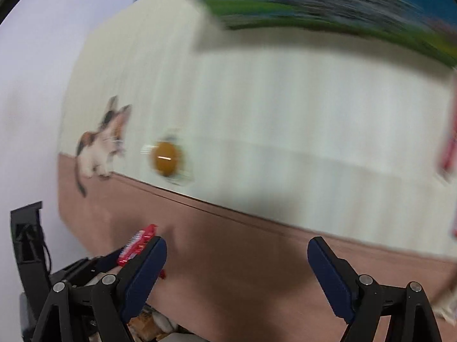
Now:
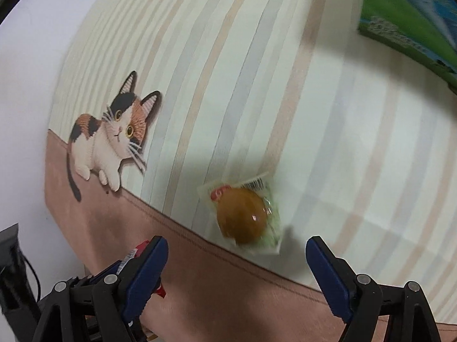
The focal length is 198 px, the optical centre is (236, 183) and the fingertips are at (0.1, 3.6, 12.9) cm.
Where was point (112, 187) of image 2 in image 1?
[106, 174]
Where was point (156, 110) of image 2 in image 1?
[129, 116]
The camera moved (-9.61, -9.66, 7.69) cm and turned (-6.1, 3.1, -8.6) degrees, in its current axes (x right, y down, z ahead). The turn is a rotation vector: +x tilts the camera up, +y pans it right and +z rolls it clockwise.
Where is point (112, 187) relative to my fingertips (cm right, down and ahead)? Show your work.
Same point in image 1: (106, 174)
Lens distortion: too large to triangulate
Estimated depth ≈ 23.6 cm
Right of the camera ≈ -17.1 cm
Down from the camera ≈ 0.6 cm
From the fingertips = (right, down, depth) − fingertips = (-17.1, 0.6, 23.6) − (0.1, 3.6, 12.9) = (-17.2, -3.0, 10.7) cm
Would the fingertips close on that exact spot? no
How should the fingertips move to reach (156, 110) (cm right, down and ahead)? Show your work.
Same point in image 1: (129, 116)
Lens distortion: too large to triangulate
Estimated depth ≈ 19.3 cm
Right of the camera ≈ -8.7 cm
Down from the camera ≈ -7.9 cm
From the fingertips = (right, down, depth) − fingertips = (-8.7, -7.9, 19.3) − (0.1, 3.6, 12.9) = (-8.8, -11.5, 6.4) cm
Would the fingertips close on that exact spot? no
